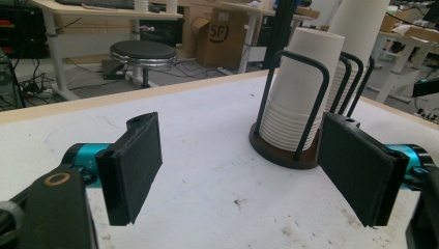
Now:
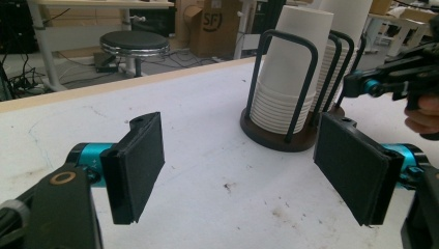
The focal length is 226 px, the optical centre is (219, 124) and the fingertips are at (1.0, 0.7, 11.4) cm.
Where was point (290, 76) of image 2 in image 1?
[301, 95]
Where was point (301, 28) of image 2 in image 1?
[312, 50]
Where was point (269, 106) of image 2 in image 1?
[279, 123]
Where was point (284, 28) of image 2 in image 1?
[295, 49]
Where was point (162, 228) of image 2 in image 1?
[173, 243]
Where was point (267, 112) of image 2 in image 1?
[276, 129]
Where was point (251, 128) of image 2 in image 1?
[260, 144]
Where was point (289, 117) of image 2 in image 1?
[299, 135]
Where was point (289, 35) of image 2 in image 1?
[300, 57]
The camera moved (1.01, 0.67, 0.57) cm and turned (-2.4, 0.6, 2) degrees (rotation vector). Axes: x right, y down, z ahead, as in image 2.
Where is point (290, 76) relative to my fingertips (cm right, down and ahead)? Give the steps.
Same point in image 1: (301, 95)
Lens distortion: small
Without the rotation = (301, 95) rotated by (2.4, -0.6, -2) degrees = (298, 83)
Disparity in x = 298 - 290 = 8 px, too small to triangulate
Estimated depth ≈ 25.0 cm
Right of the camera = (x - centre x) × depth / focal length = (290 - 219) × 25.0 / 226 = 7.9 cm
Down from the camera = (y - centre y) × depth / focal length = (76 - 124) × 25.0 / 226 = -5.3 cm
From the fingertips = (right, down, depth) - fingertips = (7.9, -5.3, 25.0) - (1.0, 0.7, 11.4) = (6.9, -6.0, 13.6) cm
Between the fingers? no
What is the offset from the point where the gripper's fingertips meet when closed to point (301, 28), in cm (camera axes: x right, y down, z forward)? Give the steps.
Same point in image 1: (312, 50)
Lens distortion: small
Without the rotation = (312, 50) rotated by (2.4, -0.6, -2) degrees = (308, 36)
Disparity in y = 36 - 28 = 8 px, too small to triangulate
Estimated depth ≈ 22.9 cm
Right of the camera = (x - centre x) × depth / focal length = (301 - 219) × 22.9 / 226 = 8.3 cm
Down from the camera = (y - centre y) × depth / focal length = (28 - 124) × 22.9 / 226 = -9.7 cm
From the fingertips = (right, down, depth) - fingertips = (8.3, -9.7, 22.9) - (1.0, 0.7, 11.4) = (7.3, -10.4, 11.5) cm
Between the fingers? no
